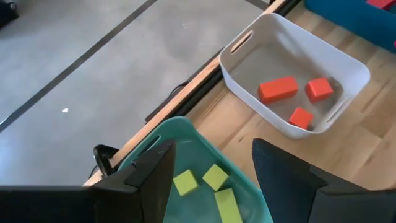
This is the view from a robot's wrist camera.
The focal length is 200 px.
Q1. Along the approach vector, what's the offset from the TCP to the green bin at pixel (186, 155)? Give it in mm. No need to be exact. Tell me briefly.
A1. Roughly 212 mm ahead of the tips.

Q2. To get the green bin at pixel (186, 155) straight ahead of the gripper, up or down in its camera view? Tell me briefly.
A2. Down from the camera's view.

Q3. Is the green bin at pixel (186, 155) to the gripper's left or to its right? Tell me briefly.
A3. For the green bin at pixel (186, 155), it's left.

